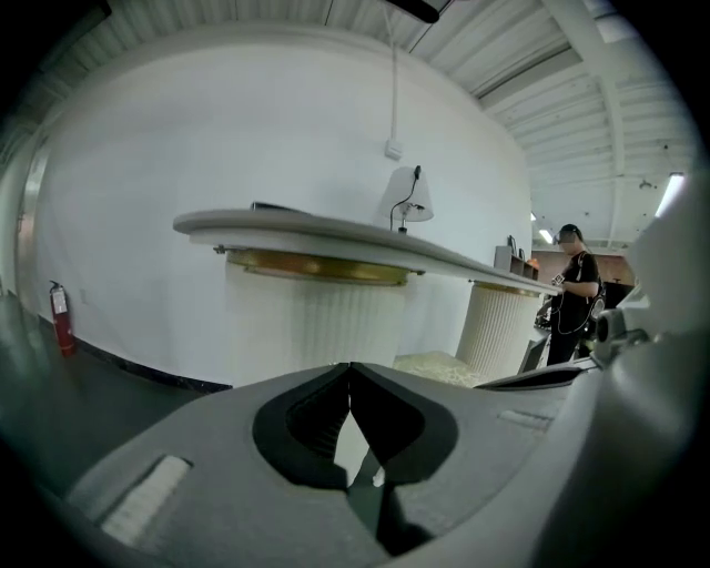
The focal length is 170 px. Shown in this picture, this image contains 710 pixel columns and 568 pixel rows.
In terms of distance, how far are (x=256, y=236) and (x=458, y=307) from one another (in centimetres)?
118.5

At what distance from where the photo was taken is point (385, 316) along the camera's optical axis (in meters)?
0.225

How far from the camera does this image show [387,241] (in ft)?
0.411

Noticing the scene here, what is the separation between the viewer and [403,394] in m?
0.068

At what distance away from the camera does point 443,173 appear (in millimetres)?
844

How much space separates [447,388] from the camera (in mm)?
64

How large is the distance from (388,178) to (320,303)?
807 mm

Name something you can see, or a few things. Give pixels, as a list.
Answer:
- person (576, 292)

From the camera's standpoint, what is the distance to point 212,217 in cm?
9.7

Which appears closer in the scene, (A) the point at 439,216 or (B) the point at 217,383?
(B) the point at 217,383

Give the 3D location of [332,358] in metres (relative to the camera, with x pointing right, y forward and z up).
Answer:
(-0.025, 0.198, -0.096)

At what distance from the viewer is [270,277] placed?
0.182 meters

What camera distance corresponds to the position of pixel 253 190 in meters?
0.574

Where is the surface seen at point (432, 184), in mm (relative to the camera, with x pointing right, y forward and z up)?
(455, 826, 557)

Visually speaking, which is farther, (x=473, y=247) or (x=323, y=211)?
(x=473, y=247)

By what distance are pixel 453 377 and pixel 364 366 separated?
50.4 centimetres

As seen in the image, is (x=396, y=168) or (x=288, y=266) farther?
(x=396, y=168)

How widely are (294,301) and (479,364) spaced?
70.4cm
